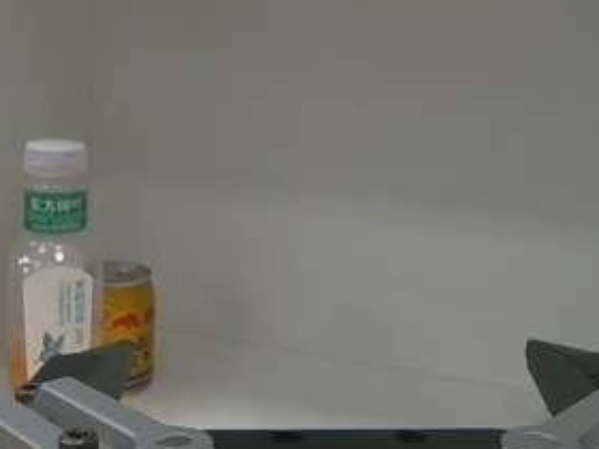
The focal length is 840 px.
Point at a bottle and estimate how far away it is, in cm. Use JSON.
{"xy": [54, 296], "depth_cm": 53.8}
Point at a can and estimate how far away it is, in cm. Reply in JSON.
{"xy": [129, 296], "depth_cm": 62.9}
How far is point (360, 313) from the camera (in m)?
0.720
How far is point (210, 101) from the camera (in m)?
0.733
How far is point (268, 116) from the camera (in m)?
0.720
